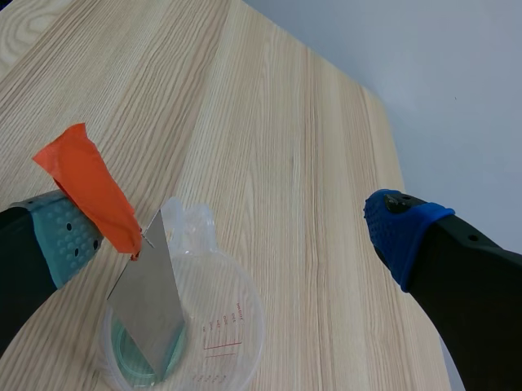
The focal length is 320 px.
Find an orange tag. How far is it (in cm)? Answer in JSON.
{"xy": [73, 160], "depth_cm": 8.6}
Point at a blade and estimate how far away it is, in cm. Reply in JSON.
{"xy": [143, 299], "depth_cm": 14.9}
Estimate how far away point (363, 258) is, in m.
0.419
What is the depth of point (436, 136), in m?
0.671
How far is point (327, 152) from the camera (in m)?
0.489
